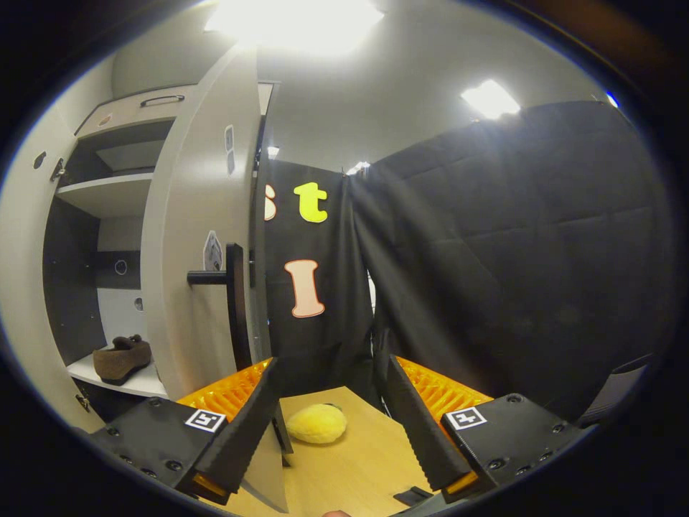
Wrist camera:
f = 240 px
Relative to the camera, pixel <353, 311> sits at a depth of 115.2 cm.
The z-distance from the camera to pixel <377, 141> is 170.4 cm.
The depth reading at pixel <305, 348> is 100.5 cm.
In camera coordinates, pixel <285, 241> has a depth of 106.5 cm.
